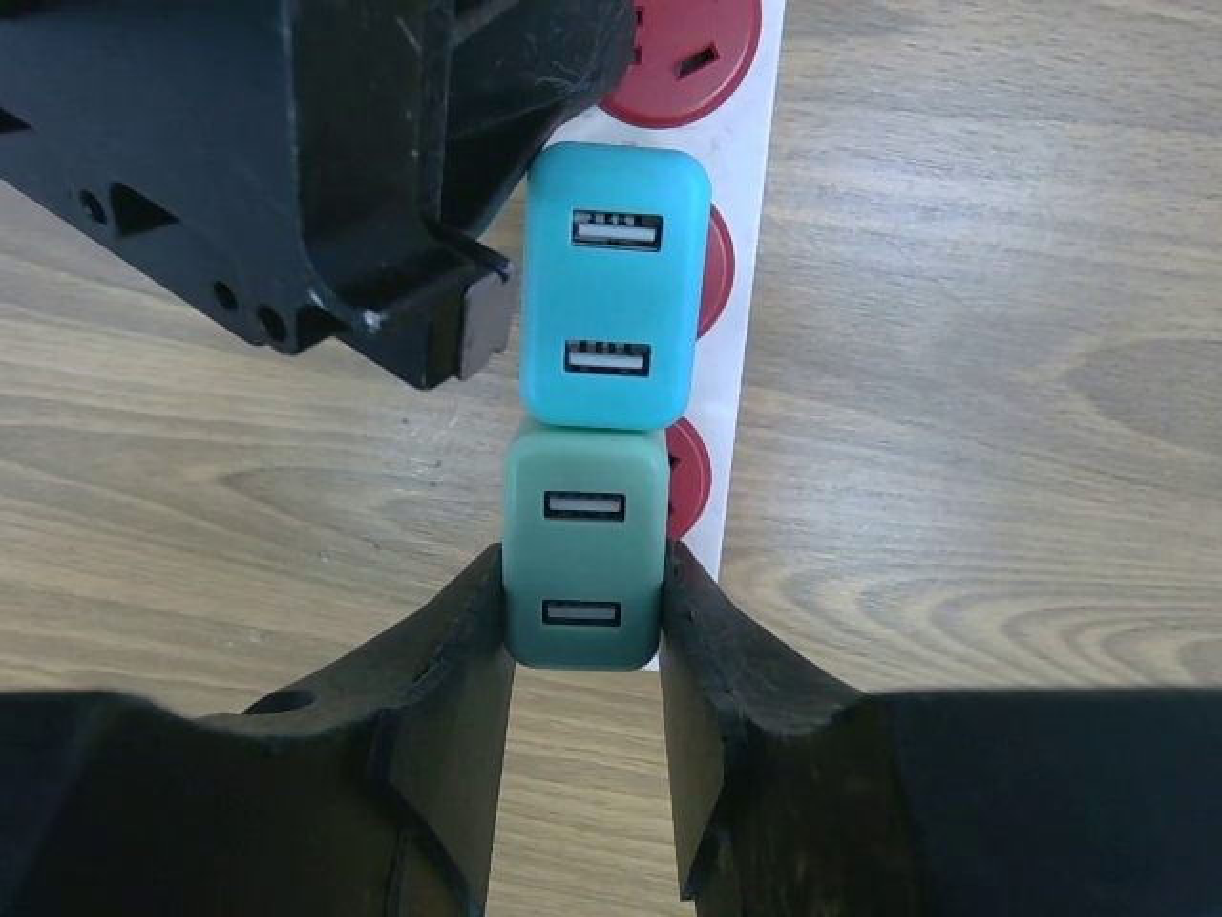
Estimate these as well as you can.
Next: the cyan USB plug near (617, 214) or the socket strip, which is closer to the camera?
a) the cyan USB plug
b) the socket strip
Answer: a
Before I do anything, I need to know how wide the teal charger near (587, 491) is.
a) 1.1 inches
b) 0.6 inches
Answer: a
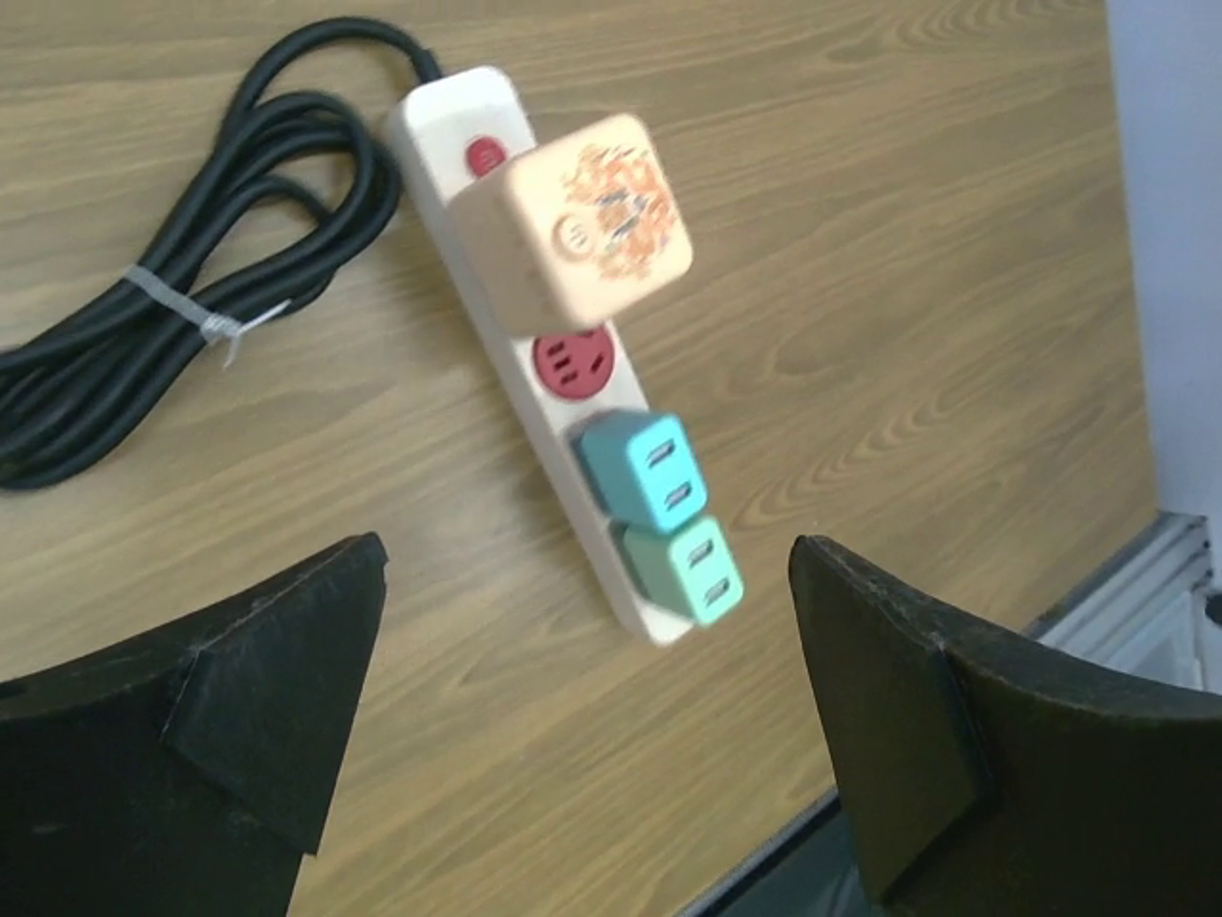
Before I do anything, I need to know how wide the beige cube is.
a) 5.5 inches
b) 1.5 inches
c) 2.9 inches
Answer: c
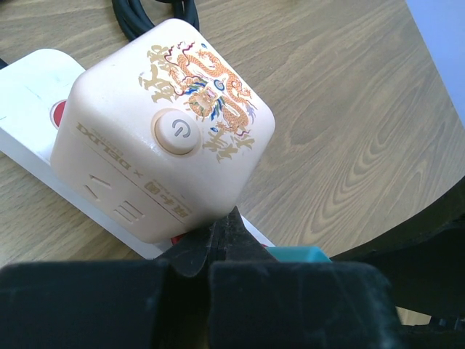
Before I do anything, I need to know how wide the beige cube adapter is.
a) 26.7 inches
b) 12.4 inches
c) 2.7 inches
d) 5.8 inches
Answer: c
